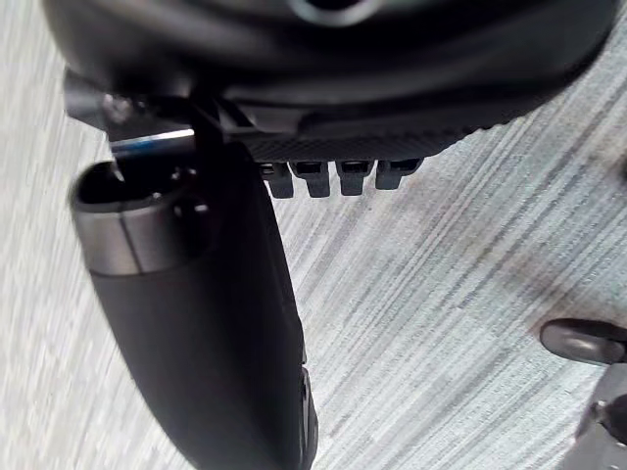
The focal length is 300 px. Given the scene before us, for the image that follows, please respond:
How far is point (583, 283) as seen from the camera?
0.454m

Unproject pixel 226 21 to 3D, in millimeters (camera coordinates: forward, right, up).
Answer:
(42, -13, 31)

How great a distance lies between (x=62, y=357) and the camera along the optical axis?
133.2 centimetres

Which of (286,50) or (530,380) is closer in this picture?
(286,50)

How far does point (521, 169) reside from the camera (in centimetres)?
48.0

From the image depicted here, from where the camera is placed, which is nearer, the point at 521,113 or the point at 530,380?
the point at 521,113

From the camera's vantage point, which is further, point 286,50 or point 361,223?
point 361,223

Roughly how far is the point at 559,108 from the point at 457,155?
0.155 metres

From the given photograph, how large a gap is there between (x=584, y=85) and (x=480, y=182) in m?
0.195

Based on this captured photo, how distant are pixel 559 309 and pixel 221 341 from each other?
58.3 cm

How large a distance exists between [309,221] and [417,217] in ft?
0.774

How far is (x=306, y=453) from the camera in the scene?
7.8 centimetres

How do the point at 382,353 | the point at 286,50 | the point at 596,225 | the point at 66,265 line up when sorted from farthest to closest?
the point at 66,265, the point at 382,353, the point at 596,225, the point at 286,50

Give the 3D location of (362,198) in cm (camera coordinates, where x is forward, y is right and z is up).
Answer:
(60.1, 8.6, 8.2)

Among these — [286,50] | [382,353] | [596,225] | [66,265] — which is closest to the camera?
[286,50]

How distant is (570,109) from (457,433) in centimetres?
58.2

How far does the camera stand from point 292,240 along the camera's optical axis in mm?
689

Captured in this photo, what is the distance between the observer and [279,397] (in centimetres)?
6.1

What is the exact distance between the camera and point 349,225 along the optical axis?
61.7 centimetres

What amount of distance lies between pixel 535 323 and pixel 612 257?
0.147 m

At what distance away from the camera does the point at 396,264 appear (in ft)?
1.887

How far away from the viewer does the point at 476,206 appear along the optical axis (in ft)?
1.672

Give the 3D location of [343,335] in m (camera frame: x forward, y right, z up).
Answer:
(0.632, 0.048, -0.207)
